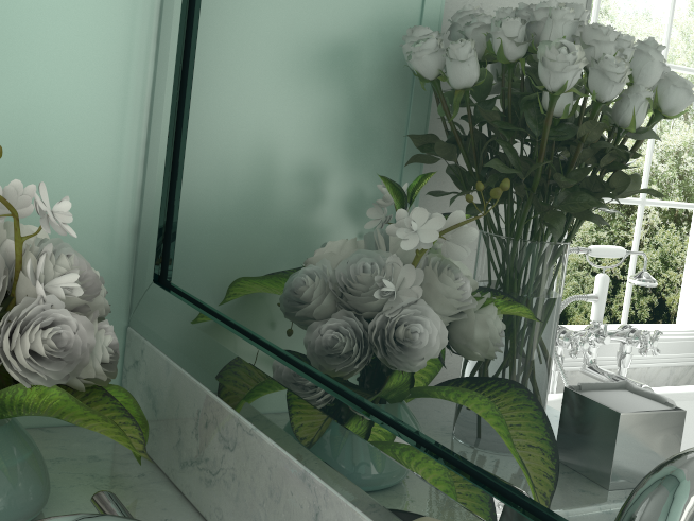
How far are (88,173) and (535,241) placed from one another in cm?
74

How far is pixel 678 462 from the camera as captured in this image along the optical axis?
1.69 ft

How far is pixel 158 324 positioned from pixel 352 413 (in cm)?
45

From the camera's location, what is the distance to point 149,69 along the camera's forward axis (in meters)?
1.20

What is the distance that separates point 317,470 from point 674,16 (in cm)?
48

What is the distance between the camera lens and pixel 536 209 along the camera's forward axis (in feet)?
2.00

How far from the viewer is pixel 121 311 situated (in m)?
1.25

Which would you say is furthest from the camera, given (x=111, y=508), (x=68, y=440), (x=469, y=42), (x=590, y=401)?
(x=68, y=440)

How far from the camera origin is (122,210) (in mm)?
1222

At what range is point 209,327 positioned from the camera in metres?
1.02

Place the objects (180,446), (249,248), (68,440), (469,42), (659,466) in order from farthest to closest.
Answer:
(68,440)
(180,446)
(249,248)
(469,42)
(659,466)

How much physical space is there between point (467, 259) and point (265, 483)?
35 cm

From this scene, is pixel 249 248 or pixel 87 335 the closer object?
pixel 87 335

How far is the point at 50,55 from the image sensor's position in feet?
3.73

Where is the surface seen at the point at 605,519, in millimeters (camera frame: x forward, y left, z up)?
(558, -150, -150)

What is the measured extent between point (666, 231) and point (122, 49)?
842 millimetres

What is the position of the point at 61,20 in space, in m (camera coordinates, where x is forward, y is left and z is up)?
(1.13, 0.35, 0.29)

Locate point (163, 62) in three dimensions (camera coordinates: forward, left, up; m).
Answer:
(1.17, 0.23, 0.25)

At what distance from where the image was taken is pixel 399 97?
746mm

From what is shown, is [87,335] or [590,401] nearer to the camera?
[590,401]

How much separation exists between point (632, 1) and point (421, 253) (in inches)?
9.9

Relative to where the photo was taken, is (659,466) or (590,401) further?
(590,401)

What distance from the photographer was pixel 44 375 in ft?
2.83
